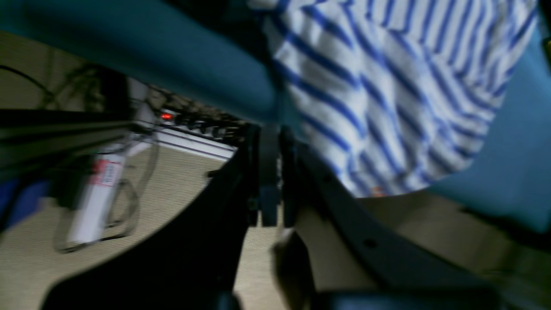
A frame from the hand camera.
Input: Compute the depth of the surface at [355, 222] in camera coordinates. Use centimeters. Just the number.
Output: 6.3
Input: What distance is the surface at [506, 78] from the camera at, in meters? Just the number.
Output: 0.208
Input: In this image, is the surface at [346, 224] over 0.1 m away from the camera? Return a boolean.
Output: False
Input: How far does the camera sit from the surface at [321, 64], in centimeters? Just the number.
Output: 14.2
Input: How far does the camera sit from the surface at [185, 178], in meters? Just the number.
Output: 0.840
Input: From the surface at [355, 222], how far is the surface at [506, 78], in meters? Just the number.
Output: 0.251
